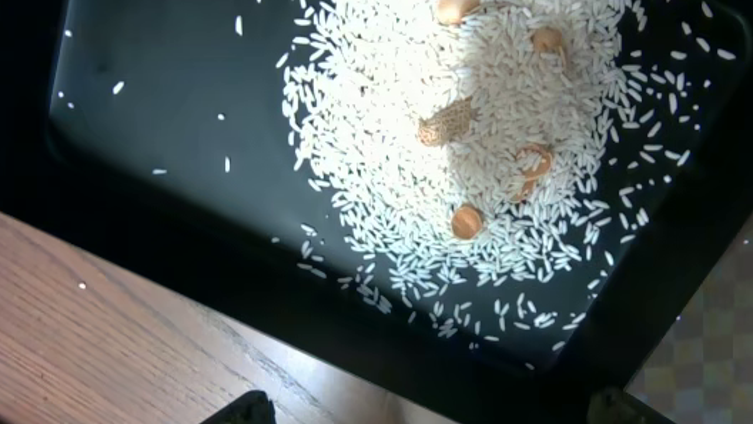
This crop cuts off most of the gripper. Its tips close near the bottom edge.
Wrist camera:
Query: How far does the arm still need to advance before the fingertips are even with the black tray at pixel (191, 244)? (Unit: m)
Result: ~0.107 meters
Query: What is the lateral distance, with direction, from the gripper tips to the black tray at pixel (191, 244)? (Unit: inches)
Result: 4.0 inches to the left
